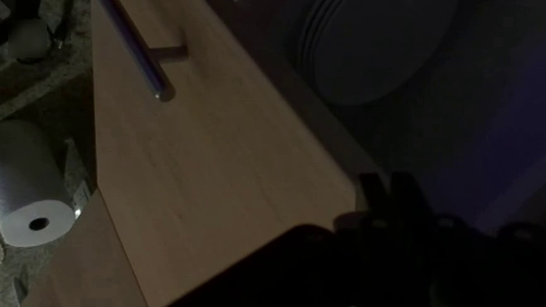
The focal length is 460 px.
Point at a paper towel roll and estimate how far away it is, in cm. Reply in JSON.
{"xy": [33, 208], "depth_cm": 100.1}
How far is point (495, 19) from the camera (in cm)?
63.5
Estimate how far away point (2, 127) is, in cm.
110.2
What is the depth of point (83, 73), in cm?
112.8
